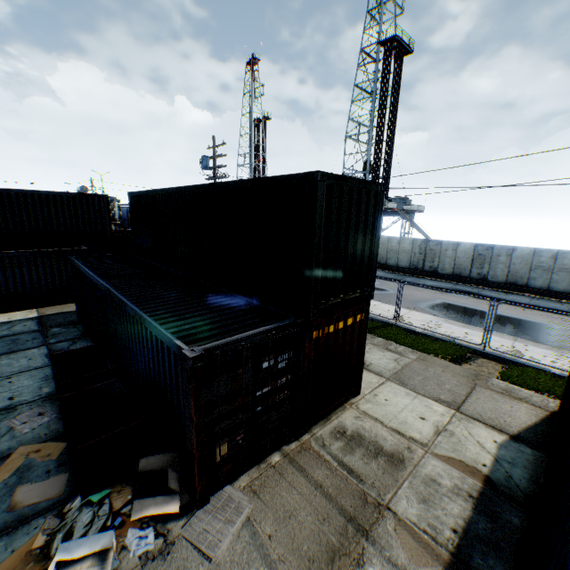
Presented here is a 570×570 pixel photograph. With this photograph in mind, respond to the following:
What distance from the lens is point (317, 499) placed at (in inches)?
211

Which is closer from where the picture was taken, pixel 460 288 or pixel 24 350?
pixel 24 350

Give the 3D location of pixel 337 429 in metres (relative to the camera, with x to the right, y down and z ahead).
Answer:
(1.30, 3.62, 7.12)

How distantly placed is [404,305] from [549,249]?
11458mm

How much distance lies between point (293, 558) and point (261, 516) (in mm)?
836

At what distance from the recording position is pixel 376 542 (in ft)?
15.3

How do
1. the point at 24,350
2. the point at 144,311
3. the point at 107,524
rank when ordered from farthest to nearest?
the point at 24,350, the point at 144,311, the point at 107,524

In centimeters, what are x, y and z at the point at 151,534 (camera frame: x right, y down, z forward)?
(-219, 411, 468)

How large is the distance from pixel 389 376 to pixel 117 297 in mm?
8641

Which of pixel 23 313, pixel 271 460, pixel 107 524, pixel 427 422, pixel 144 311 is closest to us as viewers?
pixel 107 524

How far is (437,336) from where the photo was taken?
13008 mm

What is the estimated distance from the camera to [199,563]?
4324mm

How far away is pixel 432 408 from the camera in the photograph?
26.4ft

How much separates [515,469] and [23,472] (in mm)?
10203

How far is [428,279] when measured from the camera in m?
25.3

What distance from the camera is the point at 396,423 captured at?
7402 mm

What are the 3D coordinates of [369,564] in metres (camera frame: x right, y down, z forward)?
(1.29, 4.29, 4.38)

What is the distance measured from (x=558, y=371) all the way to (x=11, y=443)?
16.4 meters

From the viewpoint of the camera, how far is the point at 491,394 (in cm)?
879

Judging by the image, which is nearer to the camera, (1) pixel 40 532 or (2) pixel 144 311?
(1) pixel 40 532

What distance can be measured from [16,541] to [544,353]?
16.6 meters

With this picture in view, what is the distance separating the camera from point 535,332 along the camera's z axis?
1434cm

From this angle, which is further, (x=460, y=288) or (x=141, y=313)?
(x=460, y=288)
